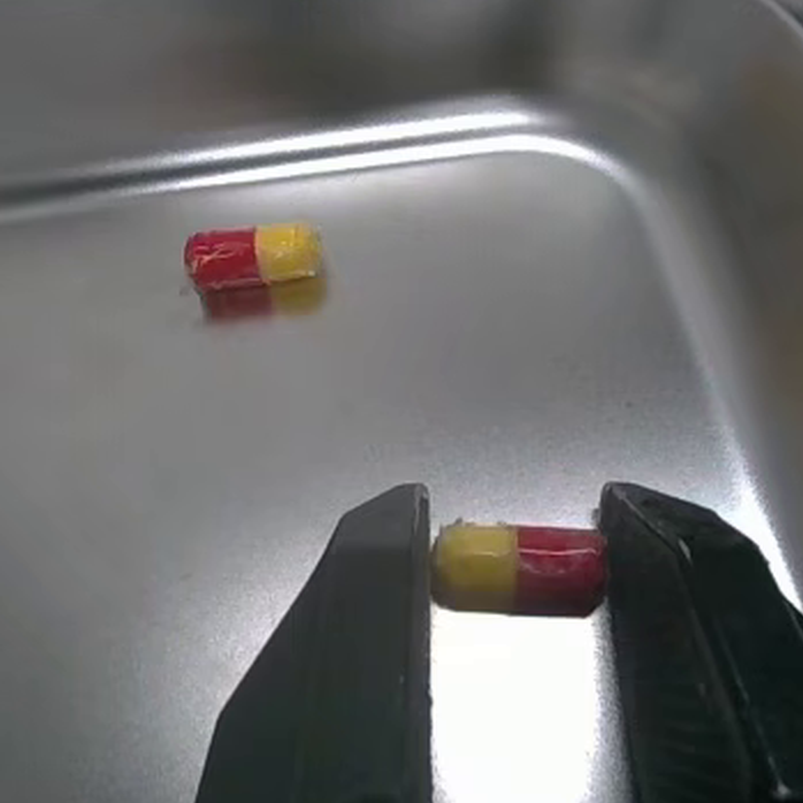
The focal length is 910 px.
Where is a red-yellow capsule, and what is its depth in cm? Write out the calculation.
Position in the image: (523, 567)
Endpoints: (516, 615), (521, 526)
Span in pixels = √((521 - 516)² + (615 - 526)²) = 89 px
Actual span ≈ 1.0 cm
Distance from the camera = focal length × actual span / span in pixels = 910 × 1.0 / 89 = 10.2 cm
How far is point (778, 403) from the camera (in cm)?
10.8
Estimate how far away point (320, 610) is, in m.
0.077
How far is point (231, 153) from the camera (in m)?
0.134
